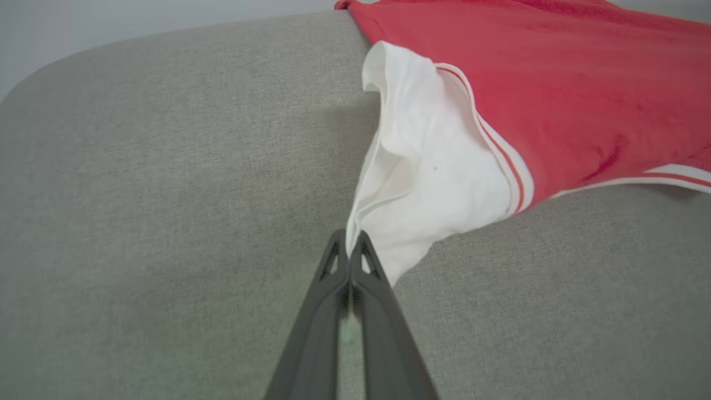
distance camera the spot at 562,163
Round it. Tell me briefly.
7 in.
distance camera the spot at 163,247
Round it. Tell me briefly.
7 in.
distance camera the spot at 568,211
Round it. Tell me briefly.
8 in.
distance camera the spot at 626,281
Round it. Tell me briefly.
7 in.
distance camera the spot at 471,293
Round it. Tell me briefly.
7 in.
